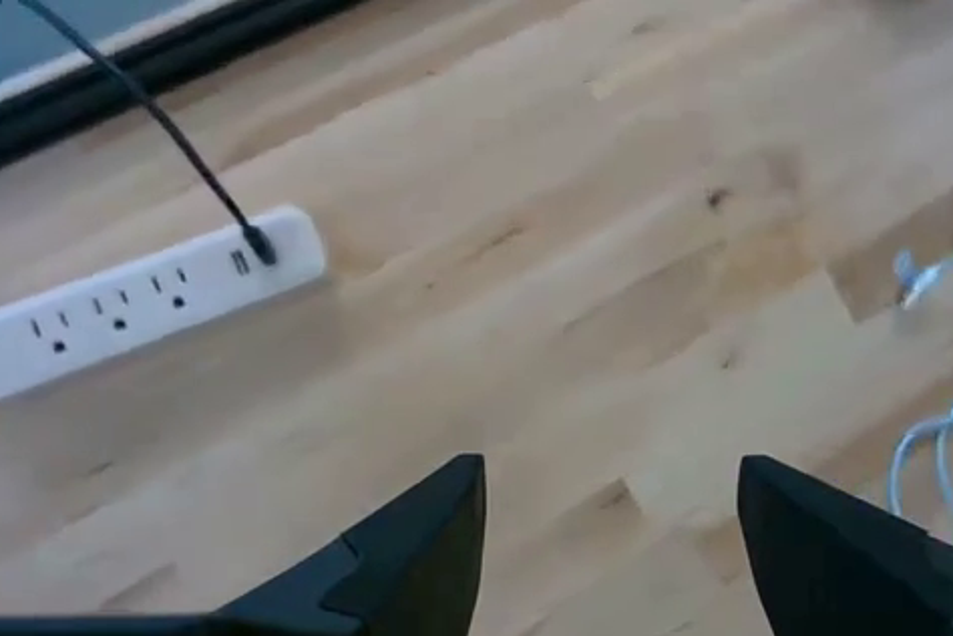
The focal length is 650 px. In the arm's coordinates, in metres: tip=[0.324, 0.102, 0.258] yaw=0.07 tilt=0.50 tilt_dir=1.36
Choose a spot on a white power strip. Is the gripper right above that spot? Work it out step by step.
White power strip: pixel (19, 345)
Spot straight below the gripper: (503, 462)
Gap right in the image ≈ -0.239 m
Gap up in the image ≈ 0.058 m
Image right, in the arm's axes = (cos(yaw), sin(yaw)) = (cos(0.07), sin(0.07)) = (0.998, 0.070)
Image up, in the arm's axes = (-sin(yaw), cos(yaw)) = (-0.070, 0.998)
Move = gap right · image right + gap up · image up = -0.239 · (0.998, 0.070) + 0.058 · (-0.070, 0.998) = (-0.243, 0.041) m
Target = tip + move = (0.324, 0.102) + (-0.243, 0.041) = (0.081, 0.143) m
Distance to move = √((-0.243)² + 0.041²) = 0.246 m
Lined up (within 0.02 m)? 0.246 ≥ 0.02, so no
